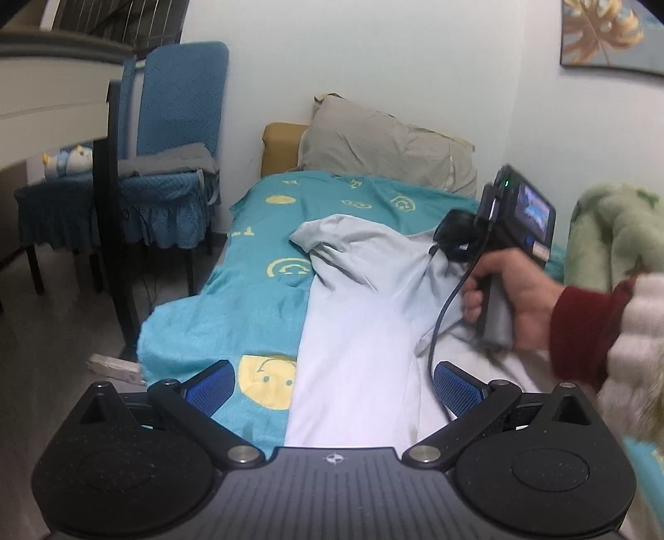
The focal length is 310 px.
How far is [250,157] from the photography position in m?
1.174

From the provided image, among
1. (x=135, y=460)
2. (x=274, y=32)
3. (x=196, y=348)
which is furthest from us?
(x=274, y=32)

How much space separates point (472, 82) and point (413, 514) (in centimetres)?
155.5

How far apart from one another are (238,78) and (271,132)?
316 millimetres

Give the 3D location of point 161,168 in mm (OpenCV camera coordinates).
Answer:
(-536, -367, 785)

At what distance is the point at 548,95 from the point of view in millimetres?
910

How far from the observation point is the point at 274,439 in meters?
0.197

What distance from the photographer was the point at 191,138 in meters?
1.043

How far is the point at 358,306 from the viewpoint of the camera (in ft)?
1.047

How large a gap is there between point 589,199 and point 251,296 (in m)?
0.582

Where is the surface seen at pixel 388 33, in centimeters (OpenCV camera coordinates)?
(22.2, -107.5, 95.6)

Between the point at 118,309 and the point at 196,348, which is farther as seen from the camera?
the point at 118,309

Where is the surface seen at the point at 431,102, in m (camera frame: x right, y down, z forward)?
(0.419, -0.811, 1.124)

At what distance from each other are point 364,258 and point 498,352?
19.8 centimetres

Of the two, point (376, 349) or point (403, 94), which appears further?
point (403, 94)

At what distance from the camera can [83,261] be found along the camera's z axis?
1.059m

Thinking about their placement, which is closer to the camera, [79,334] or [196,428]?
[196,428]

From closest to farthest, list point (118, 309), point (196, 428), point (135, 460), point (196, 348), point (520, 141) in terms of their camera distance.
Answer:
point (135, 460) < point (196, 428) < point (196, 348) < point (118, 309) < point (520, 141)

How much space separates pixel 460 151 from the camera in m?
1.095

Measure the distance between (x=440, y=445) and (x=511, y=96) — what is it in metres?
1.661

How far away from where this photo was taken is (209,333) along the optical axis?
0.279m

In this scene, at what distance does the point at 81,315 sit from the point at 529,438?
3.902 feet

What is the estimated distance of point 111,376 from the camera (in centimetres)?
62.2
